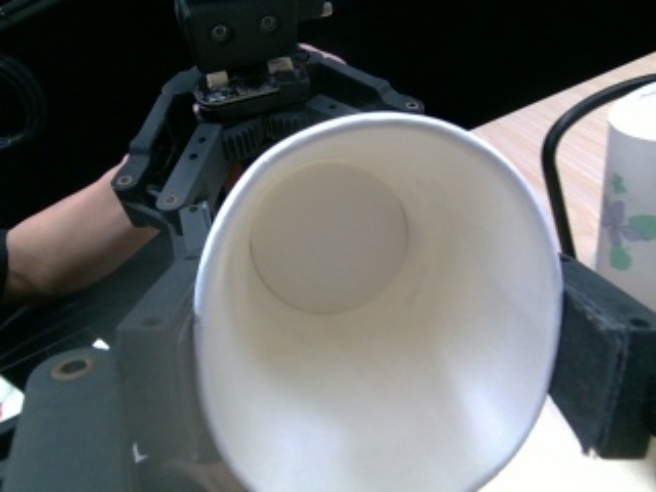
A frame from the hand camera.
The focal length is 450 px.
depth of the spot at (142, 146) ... 16.9 cm
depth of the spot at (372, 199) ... 13.7 cm
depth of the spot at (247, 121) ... 19.0 cm
